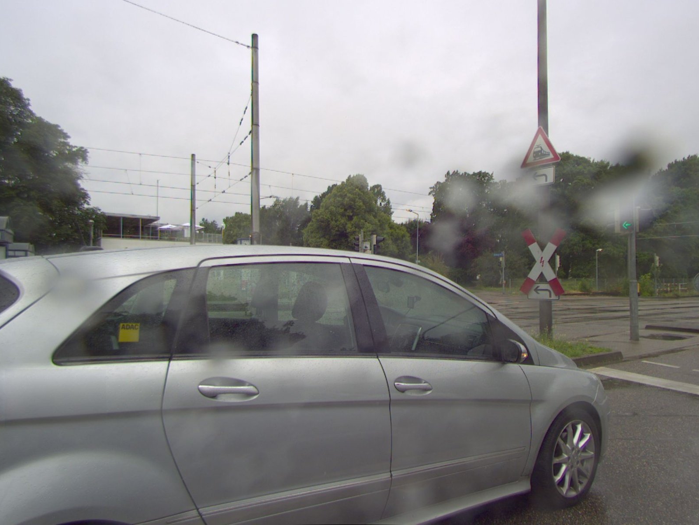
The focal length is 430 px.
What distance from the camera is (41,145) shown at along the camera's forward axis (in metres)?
39.5

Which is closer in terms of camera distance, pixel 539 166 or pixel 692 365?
pixel 692 365

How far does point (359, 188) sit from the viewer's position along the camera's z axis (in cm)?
6631

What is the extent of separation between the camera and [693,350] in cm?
805

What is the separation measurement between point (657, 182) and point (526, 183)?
2935 inches

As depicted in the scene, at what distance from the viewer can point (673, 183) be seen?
72.7 meters

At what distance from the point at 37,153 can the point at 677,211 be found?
76.7m

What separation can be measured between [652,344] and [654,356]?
1.42m

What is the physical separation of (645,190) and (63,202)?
6942cm

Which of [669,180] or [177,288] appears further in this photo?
[669,180]

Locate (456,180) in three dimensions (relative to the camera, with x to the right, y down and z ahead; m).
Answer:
(19.58, -14.48, 79.00)

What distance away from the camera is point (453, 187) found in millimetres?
78391

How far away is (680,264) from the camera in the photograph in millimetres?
64133

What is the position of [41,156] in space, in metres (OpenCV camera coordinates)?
(-29.67, -9.81, 41.54)

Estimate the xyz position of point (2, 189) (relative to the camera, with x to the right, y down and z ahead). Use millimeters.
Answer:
(-30216, -6126, 37507)

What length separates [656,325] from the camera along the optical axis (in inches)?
452

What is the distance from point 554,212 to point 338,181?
30.4m

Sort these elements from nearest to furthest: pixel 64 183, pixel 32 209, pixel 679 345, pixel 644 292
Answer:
pixel 679 345, pixel 644 292, pixel 32 209, pixel 64 183

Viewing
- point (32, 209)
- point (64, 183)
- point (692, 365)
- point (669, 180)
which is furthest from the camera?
point (669, 180)

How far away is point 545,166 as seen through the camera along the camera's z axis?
8357 millimetres

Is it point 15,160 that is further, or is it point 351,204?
point 351,204

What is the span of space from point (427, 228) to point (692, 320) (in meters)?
45.4

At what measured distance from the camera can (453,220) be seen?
57.7 metres
